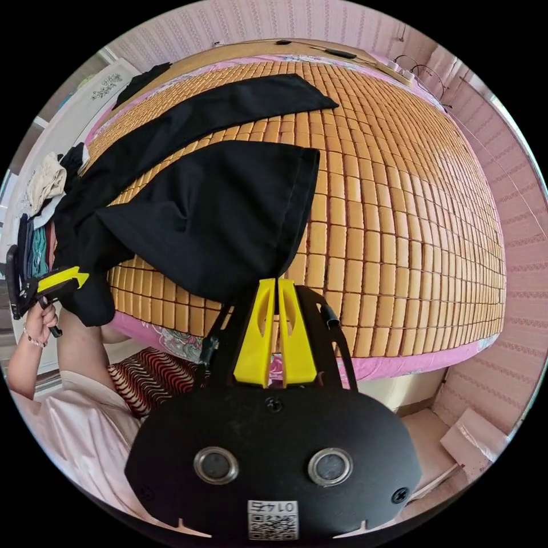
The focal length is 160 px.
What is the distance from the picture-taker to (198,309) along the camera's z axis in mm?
211

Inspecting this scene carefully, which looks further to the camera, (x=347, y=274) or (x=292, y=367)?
(x=347, y=274)

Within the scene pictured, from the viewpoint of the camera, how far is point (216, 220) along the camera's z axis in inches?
7.37

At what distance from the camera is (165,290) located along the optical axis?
0.711ft

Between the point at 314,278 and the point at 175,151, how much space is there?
36.7cm

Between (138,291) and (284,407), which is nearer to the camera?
(284,407)

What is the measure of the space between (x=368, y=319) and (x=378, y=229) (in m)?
0.13

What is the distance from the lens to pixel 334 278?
19.8 centimetres

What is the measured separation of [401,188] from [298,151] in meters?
0.18

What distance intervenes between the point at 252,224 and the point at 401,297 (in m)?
0.23

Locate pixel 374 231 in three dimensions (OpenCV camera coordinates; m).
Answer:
(0.140, -0.070, 0.197)

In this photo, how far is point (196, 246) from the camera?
0.632 ft

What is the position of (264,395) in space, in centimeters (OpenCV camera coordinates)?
(-0.4, 3.9, 4.7)

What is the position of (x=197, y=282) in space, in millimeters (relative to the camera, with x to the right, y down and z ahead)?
(-103, 2, 196)

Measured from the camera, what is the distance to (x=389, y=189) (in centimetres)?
19.6

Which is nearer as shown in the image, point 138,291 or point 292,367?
point 292,367

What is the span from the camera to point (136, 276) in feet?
0.73

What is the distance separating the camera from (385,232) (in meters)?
0.20

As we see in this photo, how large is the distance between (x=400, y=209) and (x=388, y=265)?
98 mm

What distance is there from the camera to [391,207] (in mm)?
195

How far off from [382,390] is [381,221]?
43.77 inches
